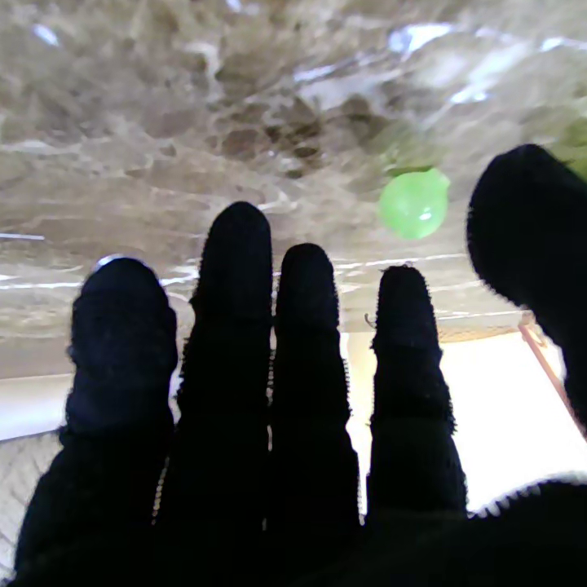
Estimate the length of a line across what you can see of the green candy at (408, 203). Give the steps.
True span ≈ 2.1 cm
Endpoints: (379, 203), (447, 203)
Span in the image = 447 − 379 = 68 px
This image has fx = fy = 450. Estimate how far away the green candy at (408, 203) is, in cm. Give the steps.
Distance = focal length × true span / span in the image = 450 × 2.1 / 68 = 13.9 cm
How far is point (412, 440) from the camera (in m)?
0.100
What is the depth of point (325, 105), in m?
0.104
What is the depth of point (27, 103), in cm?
9.6
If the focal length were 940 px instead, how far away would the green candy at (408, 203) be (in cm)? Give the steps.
Distance = focal length × true span / span in the image = 940 × 2.1 / 68 = 29.0 cm
